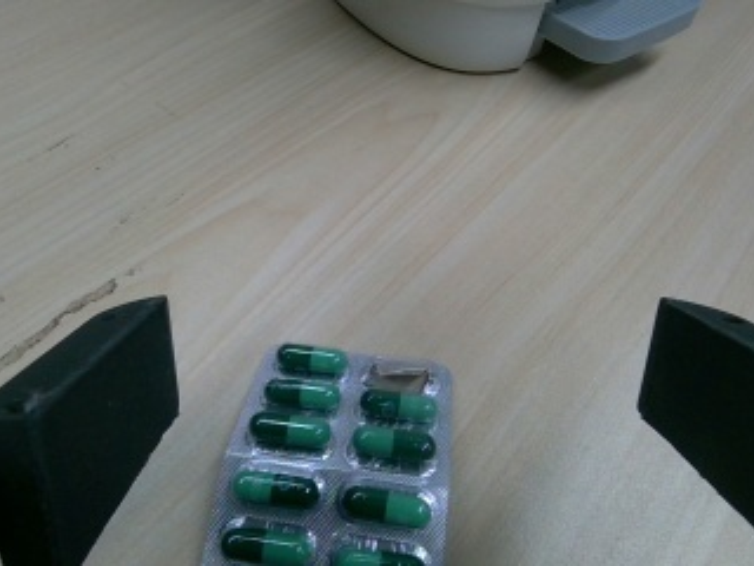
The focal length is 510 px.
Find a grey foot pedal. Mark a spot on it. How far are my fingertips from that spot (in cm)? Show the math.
Where the fingertips would meet: at (406, 317), depth ≈ 11.4 cm
Grey foot pedal: at (604, 29), depth ≈ 21.3 cm
Forward = object depth − fingertip depth = 21.3 − 11.4 = 9.9 cm
Right of the fingertips ≈ 9.2 cm
Down from the fingertips ≈ -11.4 cm
Straight-line distance = √(forward² + right² + down²) = √(9.9² + 9.2² + (-11.4)²) = 17.7 cm
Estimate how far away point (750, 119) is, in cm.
22.3
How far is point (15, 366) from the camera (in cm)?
15.8
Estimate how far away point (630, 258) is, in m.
0.181
